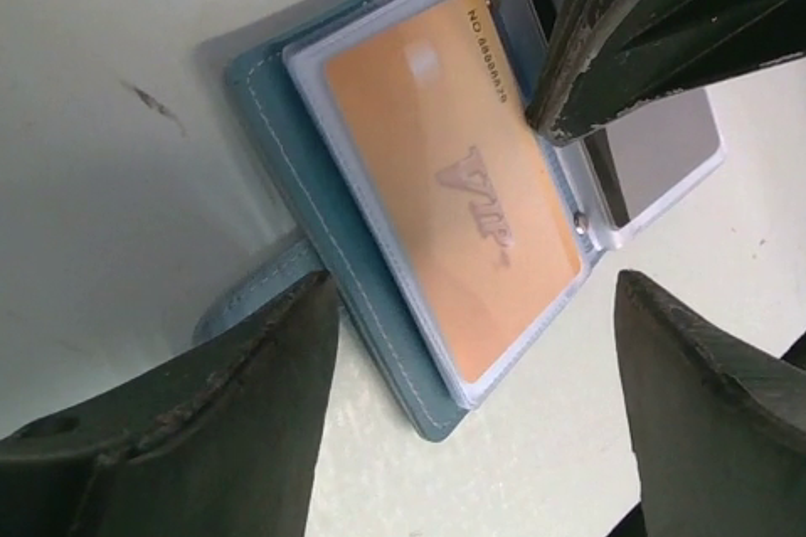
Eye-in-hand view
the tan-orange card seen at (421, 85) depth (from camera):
7 in
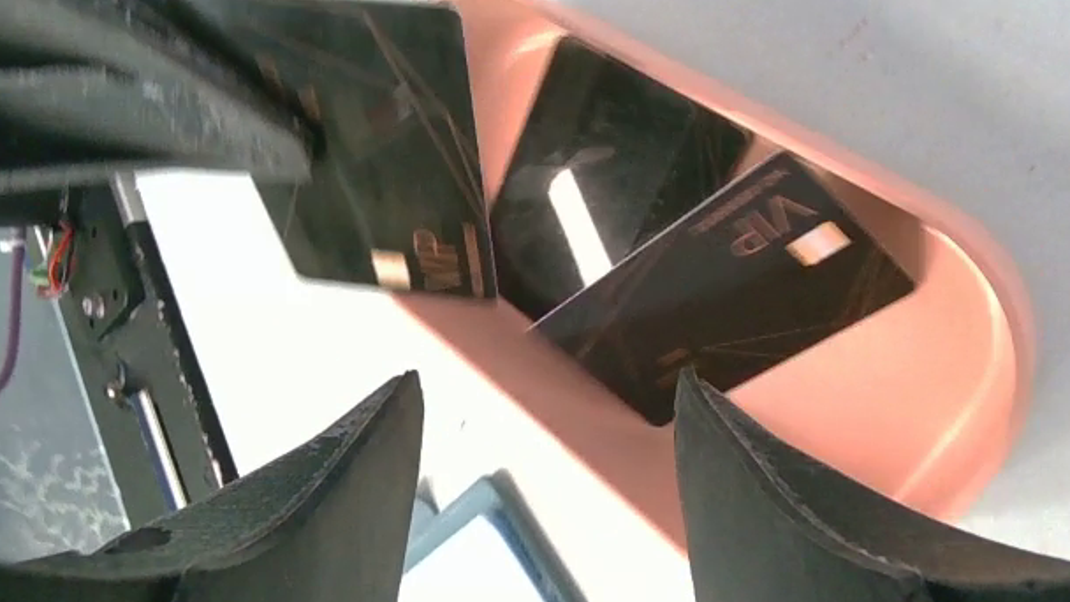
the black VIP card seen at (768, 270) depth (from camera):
8 in
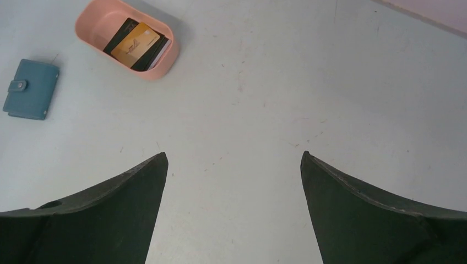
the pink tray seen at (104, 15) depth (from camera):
18 in
